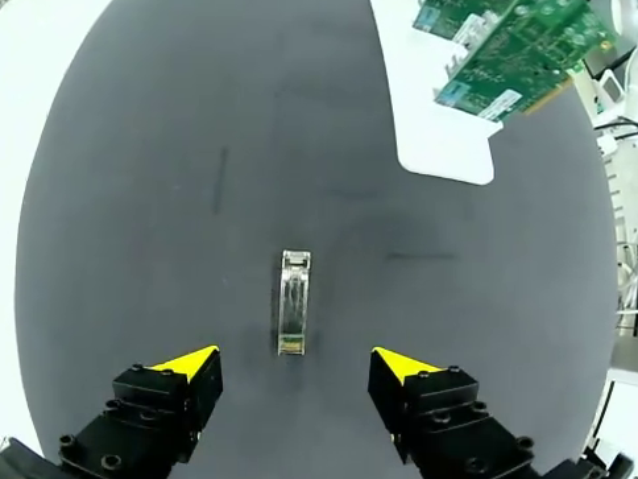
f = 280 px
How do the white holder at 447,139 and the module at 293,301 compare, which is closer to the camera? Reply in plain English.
From the camera's viewpoint, the closer of the white holder at 447,139 and the module at 293,301 is the module.
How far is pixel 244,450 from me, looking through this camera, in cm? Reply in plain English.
Pixel 244,450 appears at a camera distance of 13.1cm.
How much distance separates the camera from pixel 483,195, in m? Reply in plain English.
The distance between the lens and pixel 483,195 is 0.180m.
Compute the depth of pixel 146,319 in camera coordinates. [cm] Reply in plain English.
The distance from the camera to pixel 146,319 is 13.6cm.
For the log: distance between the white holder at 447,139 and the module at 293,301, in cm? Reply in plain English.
From the white holder at 447,139 to the module at 293,301 it is 15.3cm.
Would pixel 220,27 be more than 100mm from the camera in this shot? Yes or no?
Yes
